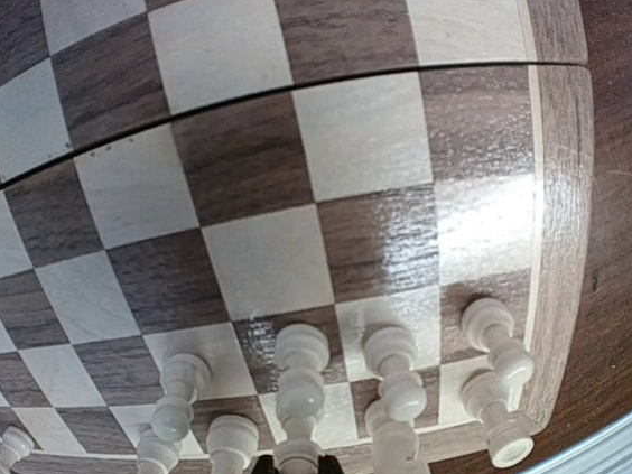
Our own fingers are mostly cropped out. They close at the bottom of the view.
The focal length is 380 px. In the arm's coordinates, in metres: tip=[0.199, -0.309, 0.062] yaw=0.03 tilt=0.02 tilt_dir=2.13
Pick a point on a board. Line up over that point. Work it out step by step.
Board: at (560, 222)
Going straight down, the gripper lands at: (298, 471)
Gap right in the image ≈ 0.078 m
Gap up in the image ≈ 0.064 m
Image right, in the arm's axes = (cos(yaw), sin(yaw)) = (cos(0.03), sin(0.03)) = (1.000, 0.030)
Image up, in the arm's axes = (-sin(yaw), cos(yaw)) = (-0.030, 1.000)
Move = gap right × image right + gap up × image up = 0.078 × (1.000, 0.030) + 0.064 × (-0.030, 1.000) = (0.076, 0.066) m
Goal = tip + move = (0.199, -0.309) + (0.076, 0.066) = (0.275, -0.243) m
Length of the move = √(0.076² + 0.066²) = 0.101 m
Lined up to begin with (within 0.02 m)? 0.101 ≥ 0.02, so no
